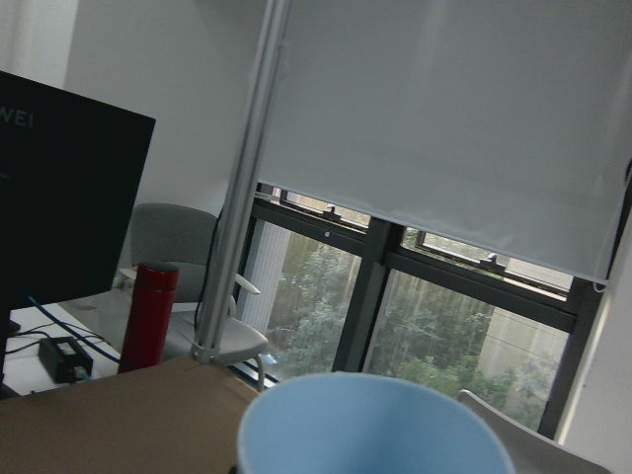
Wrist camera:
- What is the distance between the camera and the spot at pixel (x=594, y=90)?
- roughly 1.562 meters
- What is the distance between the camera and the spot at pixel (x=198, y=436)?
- roughly 0.519 meters
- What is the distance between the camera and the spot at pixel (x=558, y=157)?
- roughly 1.614 meters
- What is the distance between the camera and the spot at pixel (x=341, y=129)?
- roughly 2.087 meters
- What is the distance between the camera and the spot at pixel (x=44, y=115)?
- roughly 0.585 meters
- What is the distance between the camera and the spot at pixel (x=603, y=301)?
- roughly 1.455 meters
